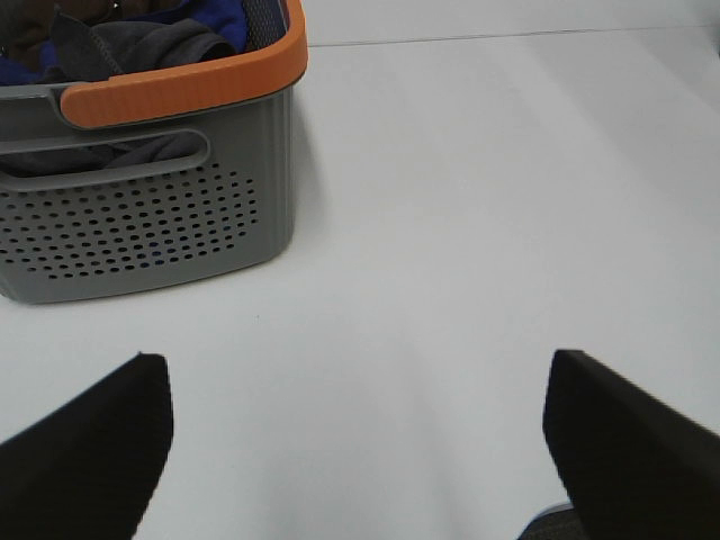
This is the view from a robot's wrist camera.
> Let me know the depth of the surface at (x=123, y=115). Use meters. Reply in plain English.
From the viewpoint of this photo, the surface at (x=123, y=115) is 0.297 meters away.
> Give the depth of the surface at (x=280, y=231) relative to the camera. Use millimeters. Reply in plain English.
The camera sees the surface at (x=280, y=231) at a depth of 440 millimeters.
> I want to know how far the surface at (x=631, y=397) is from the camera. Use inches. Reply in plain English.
The distance between the lens and the surface at (x=631, y=397) is 3.8 inches.
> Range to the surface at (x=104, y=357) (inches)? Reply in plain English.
Seen from the camera, the surface at (x=104, y=357) lies at a depth of 15.6 inches.
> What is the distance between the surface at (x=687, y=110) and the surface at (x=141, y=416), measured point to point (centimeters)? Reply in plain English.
The segment joining the surface at (x=687, y=110) and the surface at (x=141, y=416) has a length of 71.2 centimeters.
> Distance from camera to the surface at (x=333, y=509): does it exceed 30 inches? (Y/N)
N
